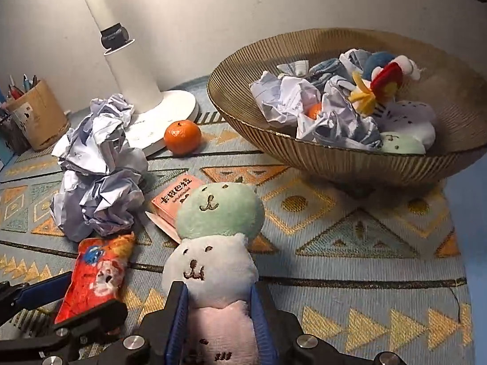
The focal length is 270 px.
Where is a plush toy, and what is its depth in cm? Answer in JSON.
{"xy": [226, 208], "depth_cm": 13.0}
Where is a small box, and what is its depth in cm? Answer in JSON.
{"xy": [167, 204], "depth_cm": 21.0}
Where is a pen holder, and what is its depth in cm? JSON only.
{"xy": [38, 114], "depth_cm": 39.7}
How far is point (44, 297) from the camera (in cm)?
17.3
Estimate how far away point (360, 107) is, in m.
0.173
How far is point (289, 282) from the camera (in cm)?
16.4
